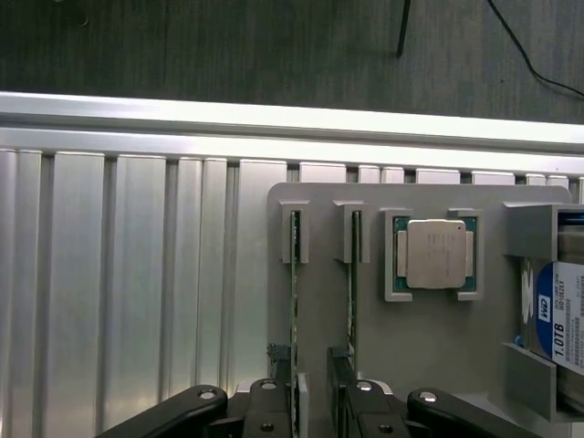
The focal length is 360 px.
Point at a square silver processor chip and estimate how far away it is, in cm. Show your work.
Position in the image: (436, 241)
Opposite edges: (436, 219), (436, 288)
Size in pixels = 288 - 219 = 69 px
Actual size: about 4.3 cm
Distance from the camera = focal length * actual size / size in pixels = 360 * 4.3 / 69 = 22.4 cm
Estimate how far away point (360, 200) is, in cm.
23.6
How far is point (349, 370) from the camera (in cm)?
12.5
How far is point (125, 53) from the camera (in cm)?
105.2
